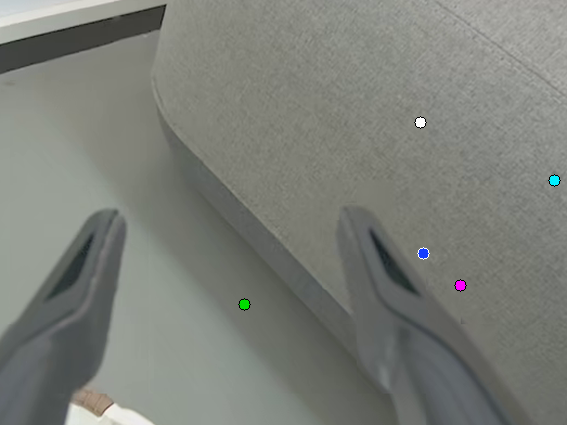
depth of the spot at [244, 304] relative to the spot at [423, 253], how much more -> Just about 0.170 m.
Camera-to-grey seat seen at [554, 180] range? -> Estimated at 0.306 m.
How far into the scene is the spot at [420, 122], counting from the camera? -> 0.331 m from the camera.
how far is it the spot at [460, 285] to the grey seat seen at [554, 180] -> Straight line: 0.088 m.
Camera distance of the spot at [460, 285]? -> It's about 0.354 m away.
